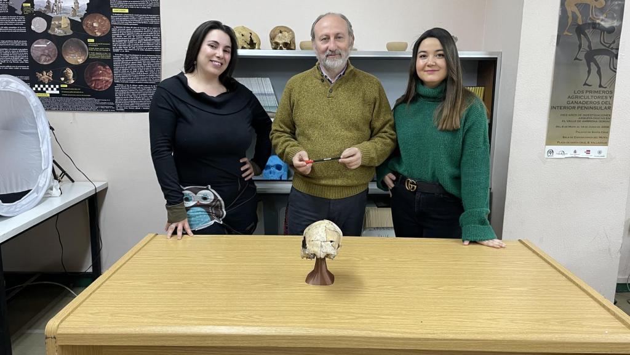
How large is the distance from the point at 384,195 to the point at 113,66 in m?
1.85

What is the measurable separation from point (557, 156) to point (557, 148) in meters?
0.04

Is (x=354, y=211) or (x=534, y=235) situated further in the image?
(x=534, y=235)

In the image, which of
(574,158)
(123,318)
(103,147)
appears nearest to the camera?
(123,318)

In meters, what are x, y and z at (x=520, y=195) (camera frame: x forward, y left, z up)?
(2.15, -1.10, -0.10)

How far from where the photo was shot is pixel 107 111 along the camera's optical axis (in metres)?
2.51

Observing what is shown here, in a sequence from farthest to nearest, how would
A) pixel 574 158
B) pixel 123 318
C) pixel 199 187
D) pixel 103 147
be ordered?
pixel 103 147, pixel 574 158, pixel 199 187, pixel 123 318

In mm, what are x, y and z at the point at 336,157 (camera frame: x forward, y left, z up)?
(1607, -85, 80)

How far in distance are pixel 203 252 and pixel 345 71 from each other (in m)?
0.92

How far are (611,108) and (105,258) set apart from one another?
3.12 metres

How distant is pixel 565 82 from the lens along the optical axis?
2020mm

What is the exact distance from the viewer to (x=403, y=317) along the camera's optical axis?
94cm

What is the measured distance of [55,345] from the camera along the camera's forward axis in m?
0.92

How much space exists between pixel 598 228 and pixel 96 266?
304 centimetres

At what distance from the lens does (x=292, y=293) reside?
106 cm

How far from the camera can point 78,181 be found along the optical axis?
8.45 feet

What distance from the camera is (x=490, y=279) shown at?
115 centimetres

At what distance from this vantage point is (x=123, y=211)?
263 centimetres

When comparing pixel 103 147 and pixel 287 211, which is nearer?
pixel 287 211

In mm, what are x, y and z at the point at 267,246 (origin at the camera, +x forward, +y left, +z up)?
(1396, 164, -241)

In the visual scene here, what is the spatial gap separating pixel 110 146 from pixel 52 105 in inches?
16.6

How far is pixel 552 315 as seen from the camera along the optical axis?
0.97 m

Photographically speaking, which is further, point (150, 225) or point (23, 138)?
point (150, 225)
